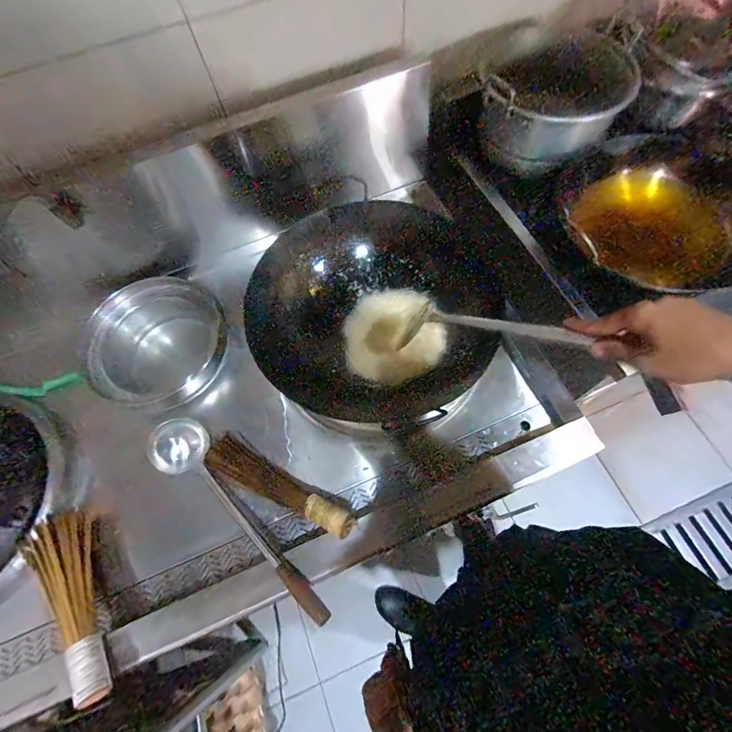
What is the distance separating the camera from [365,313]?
0.863 meters

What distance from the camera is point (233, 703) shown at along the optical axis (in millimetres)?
1177

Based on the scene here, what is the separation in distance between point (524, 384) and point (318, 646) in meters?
1.148

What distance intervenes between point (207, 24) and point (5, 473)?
100.2cm

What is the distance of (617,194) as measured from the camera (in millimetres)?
807

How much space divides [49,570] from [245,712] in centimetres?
84.7

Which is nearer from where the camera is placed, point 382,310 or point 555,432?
point 555,432

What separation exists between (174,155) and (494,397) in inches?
39.86

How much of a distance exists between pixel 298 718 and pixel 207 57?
1.823 metres

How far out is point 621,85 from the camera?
82.1cm

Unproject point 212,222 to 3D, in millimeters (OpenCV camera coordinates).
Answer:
(-443, -416, 1149)

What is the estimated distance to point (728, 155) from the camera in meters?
0.925

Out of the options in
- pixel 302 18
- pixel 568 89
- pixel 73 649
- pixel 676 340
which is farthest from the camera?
pixel 568 89

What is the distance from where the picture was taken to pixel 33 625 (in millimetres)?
755

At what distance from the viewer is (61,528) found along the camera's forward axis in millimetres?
751

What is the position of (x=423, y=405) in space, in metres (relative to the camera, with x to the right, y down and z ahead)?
(0.118, 0.080, 0.803)

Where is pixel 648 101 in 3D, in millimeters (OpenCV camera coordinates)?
(687, -643, 947)

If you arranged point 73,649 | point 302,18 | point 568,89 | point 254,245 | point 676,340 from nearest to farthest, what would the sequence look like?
1. point 676,340
2. point 73,649
3. point 302,18
4. point 568,89
5. point 254,245

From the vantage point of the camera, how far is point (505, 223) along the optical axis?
895 millimetres

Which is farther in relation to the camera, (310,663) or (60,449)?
(310,663)

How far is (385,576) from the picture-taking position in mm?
1373

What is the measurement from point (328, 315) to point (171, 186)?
61.3 cm

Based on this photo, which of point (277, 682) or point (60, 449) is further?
point (277, 682)
